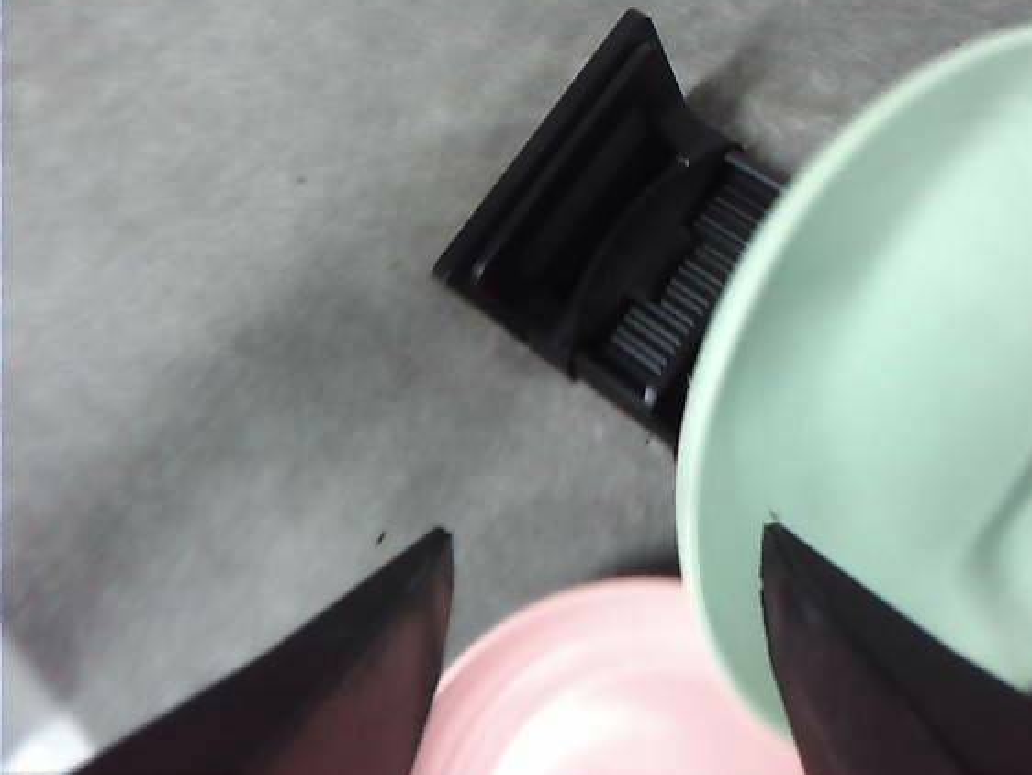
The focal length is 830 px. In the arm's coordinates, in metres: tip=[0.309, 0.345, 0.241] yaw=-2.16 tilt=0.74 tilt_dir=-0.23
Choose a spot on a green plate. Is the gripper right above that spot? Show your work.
Green plate: at (931, 386)
Going straight down, the gripper lands at: (698, 579)
Offset right in the image: about 0.058 m
Offset up in the image: about 0.058 m
Image right, in the arm's axes = (cos(yaw), sin(yaw)) = (cos(-2.16), sin(-2.16)) = (-0.556, -0.831)
Image up, in the arm's axes = (-sin(yaw), cos(yaw)) = (0.831, -0.556)
Move = offset right * image right + offset up * image up = 0.058 * (-0.556, -0.831) + 0.058 * (0.831, -0.556) = (0.016, -0.080) m
Target = tip + move = (0.309, 0.345) + (0.016, -0.080) = (0.325, 0.265) m
Length of the move = sqrt(0.016^2 + (-0.080)^2) = 0.082 m
Lined up (within 0.02 m)? 0.082 >= 0.02, so no
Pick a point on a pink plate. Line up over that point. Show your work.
Pink plate: at (594, 696)
Going straight down, the gripper lands at: (698, 579)
Offset right in the image: about -0.065 m
Offset up in the image: about -0.035 m
Image right, in the arm's axes = (cos(yaw), sin(yaw)) = (cos(-2.16), sin(-2.16)) = (-0.556, -0.831)
Image up, in the arm's axes = (-sin(yaw), cos(yaw)) = (0.831, -0.556)
Move = offset right * image right + offset up * image up = -0.065 * (-0.556, -0.831) + (-0.035) * (0.831, -0.556) = (0.007, 0.073) m
Target = tip + move = (0.309, 0.345) + (0.007, 0.073) = (0.316, 0.418) m
Length of the move = sqrt(0.007^2 + 0.073^2) = 0.073 m
Already lined up (within 0.02 m)? 0.073 >= 0.02, so no
